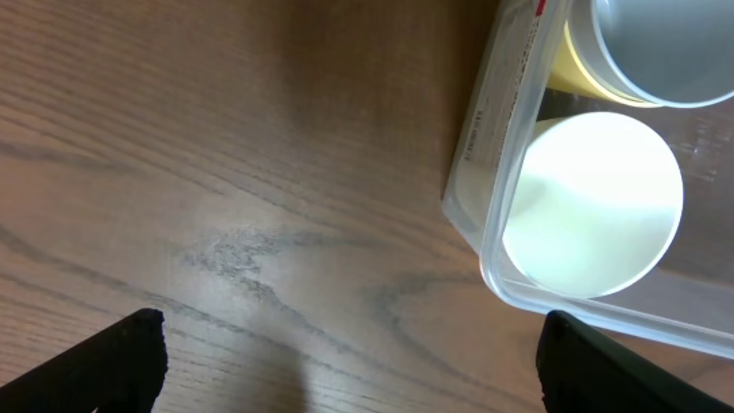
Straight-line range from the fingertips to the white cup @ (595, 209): 6.1 in.
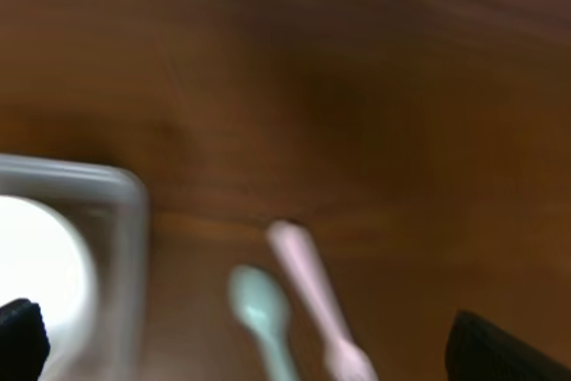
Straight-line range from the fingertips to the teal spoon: 11.0 in.
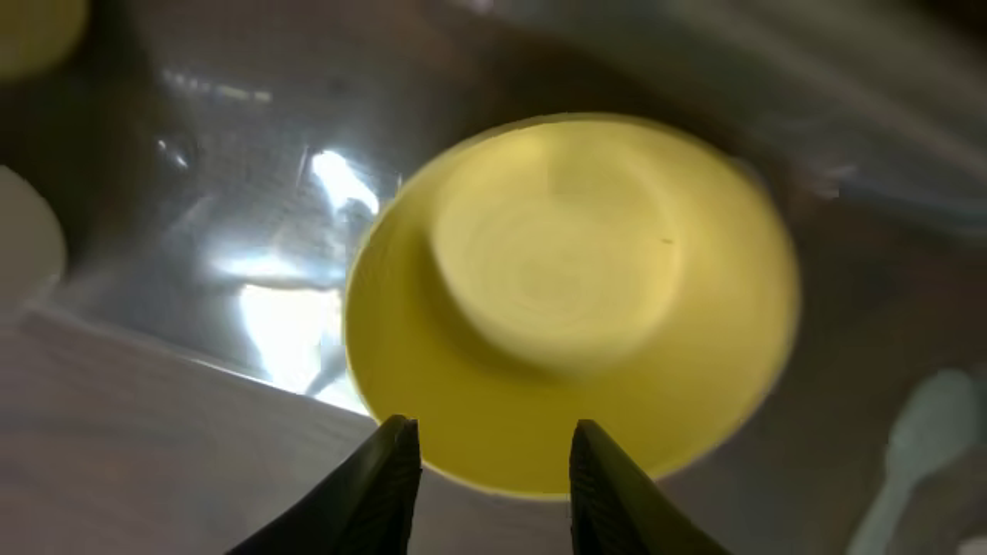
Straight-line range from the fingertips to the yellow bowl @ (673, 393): 3.9 in.
